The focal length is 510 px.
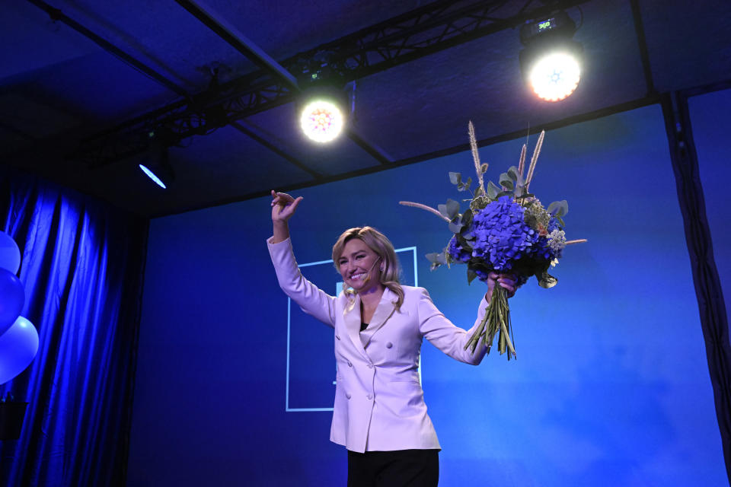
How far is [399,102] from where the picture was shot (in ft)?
12.2

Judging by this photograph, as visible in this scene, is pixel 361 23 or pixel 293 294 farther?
pixel 361 23

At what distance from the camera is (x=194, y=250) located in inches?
202

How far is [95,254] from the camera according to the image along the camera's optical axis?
4930 millimetres

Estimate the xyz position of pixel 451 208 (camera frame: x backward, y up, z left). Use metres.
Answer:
(-1.54, 0.11, -0.26)

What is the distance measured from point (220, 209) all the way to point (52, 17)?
7.97 ft

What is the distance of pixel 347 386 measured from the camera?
5.20 ft

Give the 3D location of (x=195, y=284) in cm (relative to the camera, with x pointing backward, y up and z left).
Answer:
(-503, -40, 167)

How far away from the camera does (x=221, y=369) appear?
184 inches

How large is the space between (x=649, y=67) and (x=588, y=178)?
79 cm

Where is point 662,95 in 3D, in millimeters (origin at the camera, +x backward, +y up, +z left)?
(-3553, 1024, -2051)

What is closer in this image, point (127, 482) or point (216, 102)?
point (216, 102)

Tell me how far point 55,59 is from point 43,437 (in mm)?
2993

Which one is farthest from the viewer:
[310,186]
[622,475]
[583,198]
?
[310,186]

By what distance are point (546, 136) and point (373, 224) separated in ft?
4.98

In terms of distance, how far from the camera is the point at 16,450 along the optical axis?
401cm

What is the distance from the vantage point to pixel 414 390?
60.4 inches

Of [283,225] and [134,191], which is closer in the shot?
[283,225]

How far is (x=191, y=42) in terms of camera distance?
317cm

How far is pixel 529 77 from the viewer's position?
2.80 m

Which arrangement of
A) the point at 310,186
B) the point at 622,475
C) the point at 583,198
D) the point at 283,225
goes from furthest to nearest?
the point at 310,186
the point at 583,198
the point at 622,475
the point at 283,225

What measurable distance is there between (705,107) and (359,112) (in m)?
2.37

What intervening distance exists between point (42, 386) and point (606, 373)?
14.3ft
